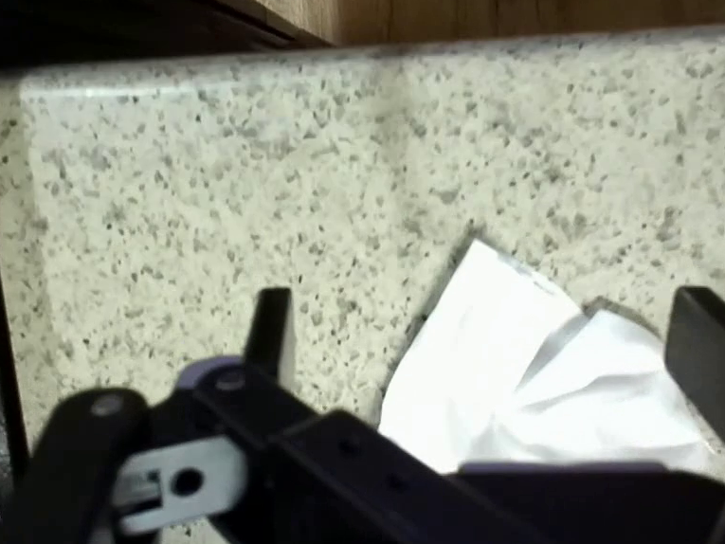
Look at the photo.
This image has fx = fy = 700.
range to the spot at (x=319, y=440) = 9.4 centimetres.
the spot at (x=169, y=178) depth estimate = 26.3 centimetres.
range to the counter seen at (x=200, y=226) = 26.6 centimetres.
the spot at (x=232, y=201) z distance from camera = 26.3 centimetres.
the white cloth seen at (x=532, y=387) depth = 26.2 centimetres.
